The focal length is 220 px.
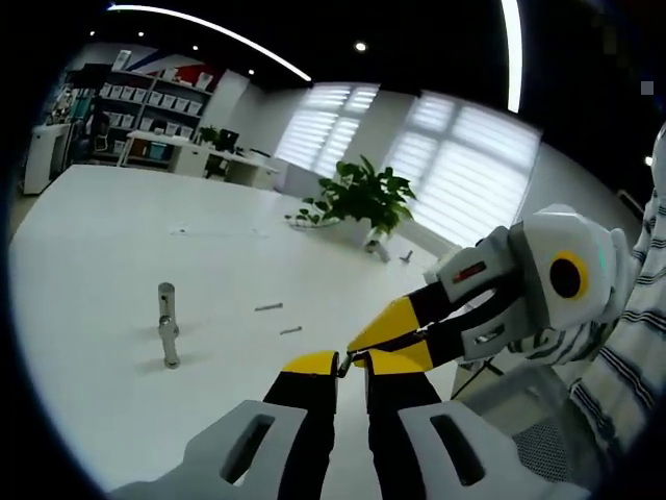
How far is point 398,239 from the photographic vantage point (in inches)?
67.79

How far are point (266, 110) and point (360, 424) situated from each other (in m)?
5.638

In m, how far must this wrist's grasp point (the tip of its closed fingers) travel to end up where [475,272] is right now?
0.090

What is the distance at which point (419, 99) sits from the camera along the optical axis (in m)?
2.370

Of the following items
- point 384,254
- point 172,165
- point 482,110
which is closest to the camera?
point 384,254

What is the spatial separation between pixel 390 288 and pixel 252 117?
5621mm

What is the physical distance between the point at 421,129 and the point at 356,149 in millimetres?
956

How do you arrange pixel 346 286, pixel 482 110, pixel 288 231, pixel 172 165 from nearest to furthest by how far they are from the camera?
pixel 346 286, pixel 288 231, pixel 482 110, pixel 172 165

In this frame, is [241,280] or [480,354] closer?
[480,354]

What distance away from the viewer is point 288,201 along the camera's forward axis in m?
1.163

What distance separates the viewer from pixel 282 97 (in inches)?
153.53

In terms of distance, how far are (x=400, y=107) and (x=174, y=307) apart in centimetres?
326.1

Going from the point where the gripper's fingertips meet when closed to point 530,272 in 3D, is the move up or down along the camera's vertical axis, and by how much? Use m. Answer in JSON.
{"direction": "up", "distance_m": 0.048}

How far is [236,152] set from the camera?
3.019 metres

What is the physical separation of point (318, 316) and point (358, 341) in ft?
0.839

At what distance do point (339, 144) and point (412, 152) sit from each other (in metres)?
1.176

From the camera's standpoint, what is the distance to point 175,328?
0.603 feet

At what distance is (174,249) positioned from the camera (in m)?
0.312

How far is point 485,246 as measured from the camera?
12.2cm

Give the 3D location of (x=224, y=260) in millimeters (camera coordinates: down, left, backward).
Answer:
(11, 235, -373)

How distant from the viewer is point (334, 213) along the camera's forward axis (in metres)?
0.807

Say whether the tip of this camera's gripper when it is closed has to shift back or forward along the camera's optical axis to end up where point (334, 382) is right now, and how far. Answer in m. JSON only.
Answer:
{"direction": "back", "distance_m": 0.033}

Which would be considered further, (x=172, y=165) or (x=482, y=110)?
(x=172, y=165)

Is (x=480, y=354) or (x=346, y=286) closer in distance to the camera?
(x=480, y=354)

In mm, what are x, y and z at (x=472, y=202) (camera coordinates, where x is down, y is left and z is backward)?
(-579, -1378, -2108)

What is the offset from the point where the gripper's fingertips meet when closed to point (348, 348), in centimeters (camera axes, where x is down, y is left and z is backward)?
(-0.2, 0.3, -1.0)

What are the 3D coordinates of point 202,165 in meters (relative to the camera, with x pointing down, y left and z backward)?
(-1.098, 1.775, -2.098)
